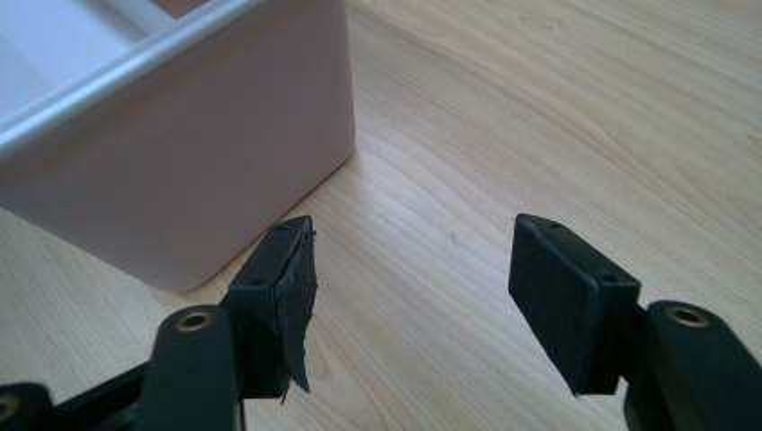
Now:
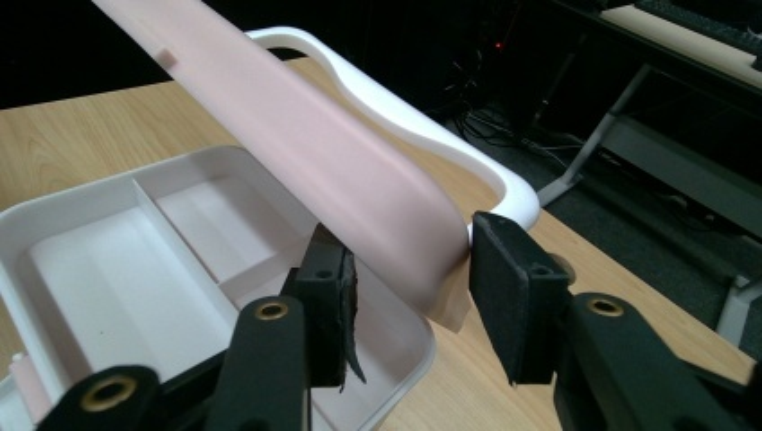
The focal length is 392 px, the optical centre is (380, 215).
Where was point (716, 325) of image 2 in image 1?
out of view
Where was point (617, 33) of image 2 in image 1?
out of view
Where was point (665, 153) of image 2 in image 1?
out of view
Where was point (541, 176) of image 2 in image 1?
out of view
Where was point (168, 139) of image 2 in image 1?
out of view
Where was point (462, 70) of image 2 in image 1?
out of view
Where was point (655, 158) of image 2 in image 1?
out of view
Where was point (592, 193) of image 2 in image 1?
out of view
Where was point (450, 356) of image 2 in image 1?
[446, 75]
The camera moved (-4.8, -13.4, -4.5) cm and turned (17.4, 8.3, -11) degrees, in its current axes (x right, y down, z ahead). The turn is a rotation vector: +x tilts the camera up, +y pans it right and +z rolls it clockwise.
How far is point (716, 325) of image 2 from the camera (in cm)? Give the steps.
Match in image 1: out of view, so can't triangulate
Estimated depth ≈ 136.0 cm
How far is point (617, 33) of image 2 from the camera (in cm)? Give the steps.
Match in image 1: out of view, so can't triangulate
Estimated depth ≈ 92.3 cm
